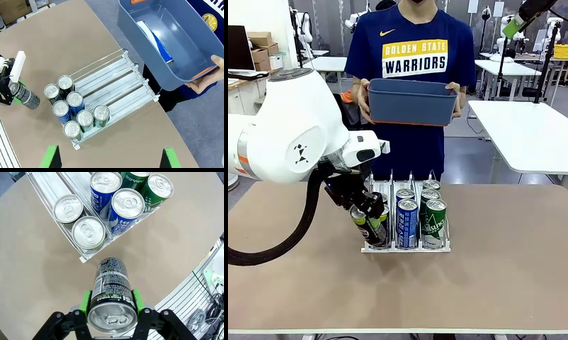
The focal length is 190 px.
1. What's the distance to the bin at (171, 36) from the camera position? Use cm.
58.0 centimeters
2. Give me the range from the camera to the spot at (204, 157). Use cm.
155.4 centimeters
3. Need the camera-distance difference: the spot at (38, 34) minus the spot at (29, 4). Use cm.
-98.1 centimeters
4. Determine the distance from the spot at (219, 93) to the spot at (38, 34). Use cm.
182.9 centimeters
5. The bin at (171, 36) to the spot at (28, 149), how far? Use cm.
64.7 centimeters
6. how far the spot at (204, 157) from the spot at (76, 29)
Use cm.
157.6 centimeters
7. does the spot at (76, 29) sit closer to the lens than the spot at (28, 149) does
no
